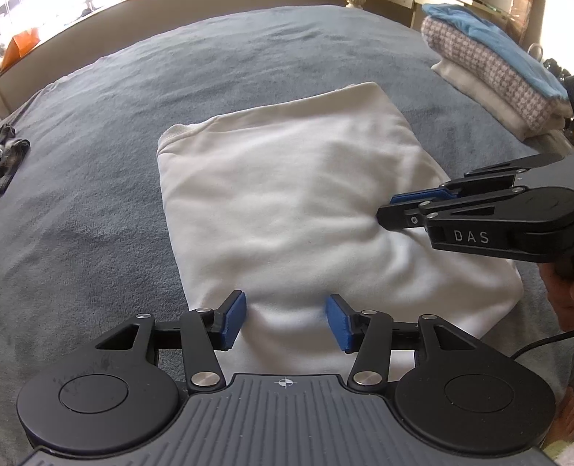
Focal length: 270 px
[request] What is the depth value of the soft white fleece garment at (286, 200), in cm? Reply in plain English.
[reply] The soft white fleece garment at (286, 200) has a depth from the camera of 19.2 cm.
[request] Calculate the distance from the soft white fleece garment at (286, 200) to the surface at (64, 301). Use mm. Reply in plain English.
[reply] The estimated distance from the surface at (64, 301) to the soft white fleece garment at (286, 200) is 212 mm.
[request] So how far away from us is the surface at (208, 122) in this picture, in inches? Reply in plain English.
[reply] The camera is separated from the surface at (208, 122) by 9.8 in.
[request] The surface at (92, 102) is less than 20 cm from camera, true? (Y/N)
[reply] N
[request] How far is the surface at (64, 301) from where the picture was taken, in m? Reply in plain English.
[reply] The surface at (64, 301) lies at roughly 0.175 m from the camera.
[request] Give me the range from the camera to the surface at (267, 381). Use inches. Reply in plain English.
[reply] From where the picture was taken, the surface at (267, 381) is about 2.5 in away.
